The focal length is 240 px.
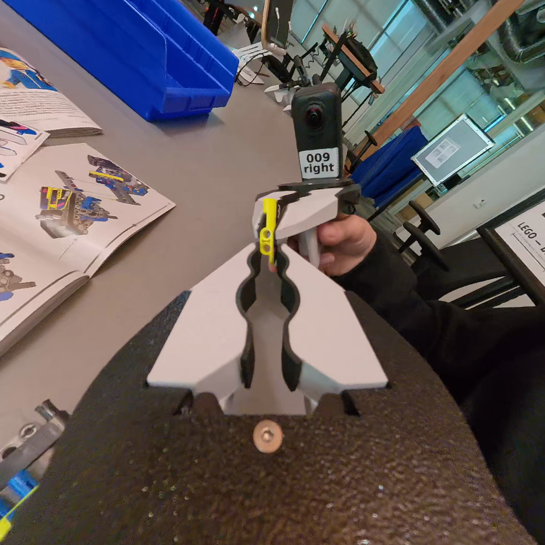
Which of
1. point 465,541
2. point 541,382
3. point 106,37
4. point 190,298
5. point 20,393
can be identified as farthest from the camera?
point 106,37

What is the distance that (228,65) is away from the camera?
0.429 metres

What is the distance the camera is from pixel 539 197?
46.5 centimetres

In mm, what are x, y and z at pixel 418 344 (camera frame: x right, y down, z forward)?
(202, 99, 334)

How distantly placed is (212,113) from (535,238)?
2.177 ft

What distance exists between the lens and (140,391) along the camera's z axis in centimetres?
6.2

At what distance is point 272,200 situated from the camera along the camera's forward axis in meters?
0.135

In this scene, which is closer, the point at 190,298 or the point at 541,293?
the point at 190,298

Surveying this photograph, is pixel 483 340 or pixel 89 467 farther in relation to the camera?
pixel 483 340

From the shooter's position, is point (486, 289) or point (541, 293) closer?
point (541, 293)

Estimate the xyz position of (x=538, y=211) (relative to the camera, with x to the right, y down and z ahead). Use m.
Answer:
(0.503, -0.116, 0.459)

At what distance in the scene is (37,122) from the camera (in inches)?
8.55

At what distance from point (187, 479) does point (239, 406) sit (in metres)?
0.162

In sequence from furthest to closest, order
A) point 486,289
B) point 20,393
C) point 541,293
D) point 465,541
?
point 486,289 → point 541,293 → point 20,393 → point 465,541

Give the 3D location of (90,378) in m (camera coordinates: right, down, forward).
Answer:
(-0.112, 0.065, 0.146)

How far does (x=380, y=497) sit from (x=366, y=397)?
0.83 inches

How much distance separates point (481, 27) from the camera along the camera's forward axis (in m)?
2.594

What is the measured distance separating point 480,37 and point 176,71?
395.1cm

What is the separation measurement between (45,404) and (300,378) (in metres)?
0.111

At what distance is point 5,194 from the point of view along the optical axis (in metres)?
0.163

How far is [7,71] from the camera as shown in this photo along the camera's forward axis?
223mm

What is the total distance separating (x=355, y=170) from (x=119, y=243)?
2.693 metres

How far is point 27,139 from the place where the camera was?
0.194 m
